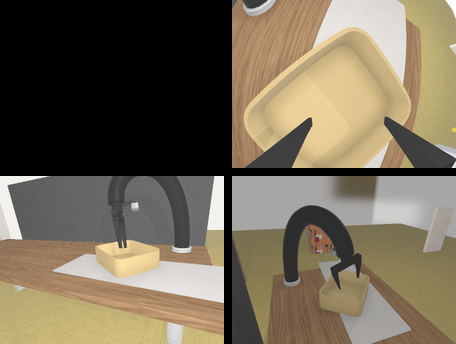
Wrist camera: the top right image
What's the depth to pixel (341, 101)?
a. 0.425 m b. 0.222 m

b

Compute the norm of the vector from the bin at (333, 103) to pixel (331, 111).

0.018 m.

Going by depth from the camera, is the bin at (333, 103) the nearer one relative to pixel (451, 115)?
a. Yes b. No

a

